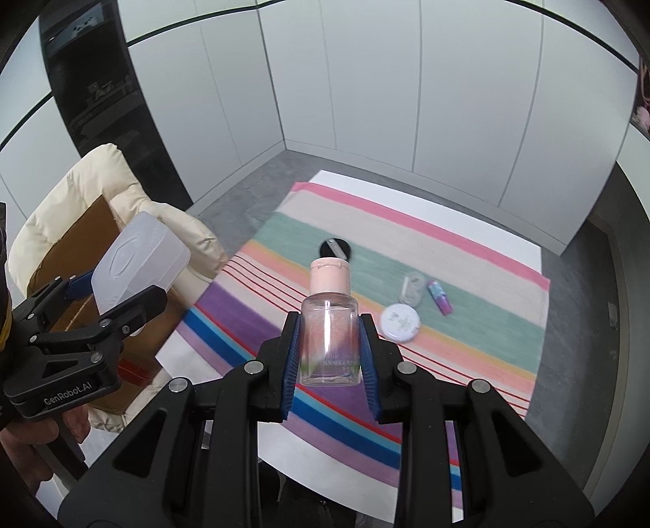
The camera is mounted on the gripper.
[request] For this image, determine the depth of the point at (382, 155). Measure in mm. Answer in JSON.
[reply] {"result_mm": 1216}
[request] For this image, determine the depth of the point at (197, 82). Measure in mm. Answer in JSON.
[reply] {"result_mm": 883}
[request] For this image, determine the depth of the point at (252, 315). Measure in mm. Answer in JSON.
[reply] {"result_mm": 369}
[request] For this image, determine the depth of the point at (397, 63). Measure in mm. Answer in JSON.
[reply] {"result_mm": 792}
